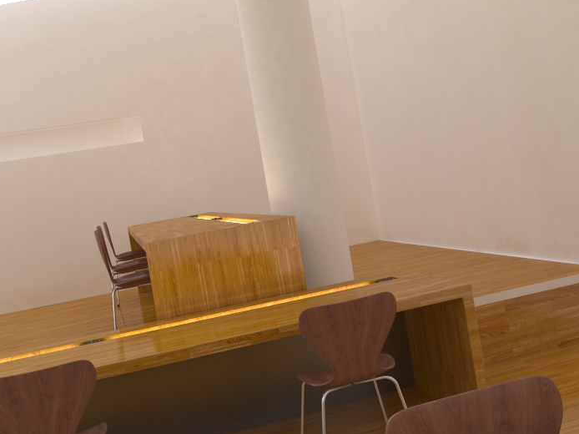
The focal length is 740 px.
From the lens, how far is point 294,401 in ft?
12.3

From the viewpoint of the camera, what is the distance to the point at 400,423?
1.46m

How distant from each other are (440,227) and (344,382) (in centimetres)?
365

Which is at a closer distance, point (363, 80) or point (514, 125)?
point (514, 125)

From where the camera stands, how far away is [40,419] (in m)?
2.50

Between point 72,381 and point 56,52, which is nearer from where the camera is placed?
point 72,381

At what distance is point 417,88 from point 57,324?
3.47 meters

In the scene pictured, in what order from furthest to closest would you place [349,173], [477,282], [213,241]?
[349,173]
[477,282]
[213,241]

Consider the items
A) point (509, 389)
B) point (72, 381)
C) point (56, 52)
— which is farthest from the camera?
point (56, 52)

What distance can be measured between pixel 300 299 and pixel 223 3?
15.2 ft

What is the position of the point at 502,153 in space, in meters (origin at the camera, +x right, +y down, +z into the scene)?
(1.48, -0.44, 5.09)

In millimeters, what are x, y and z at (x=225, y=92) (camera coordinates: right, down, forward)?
(-637, -1247, 7364)

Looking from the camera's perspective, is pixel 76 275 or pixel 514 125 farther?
pixel 76 275

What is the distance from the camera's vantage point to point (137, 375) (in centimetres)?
355

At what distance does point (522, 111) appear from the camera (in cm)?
476

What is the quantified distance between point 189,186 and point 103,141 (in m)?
0.96

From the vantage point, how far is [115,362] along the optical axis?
111 inches

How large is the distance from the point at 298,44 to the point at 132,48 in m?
3.38

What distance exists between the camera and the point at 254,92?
14.2ft

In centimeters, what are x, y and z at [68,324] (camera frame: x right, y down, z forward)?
(-164, 79, 558)

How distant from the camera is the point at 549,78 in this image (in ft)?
14.5

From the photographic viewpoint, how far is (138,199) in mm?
7179

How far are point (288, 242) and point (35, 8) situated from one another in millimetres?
4464
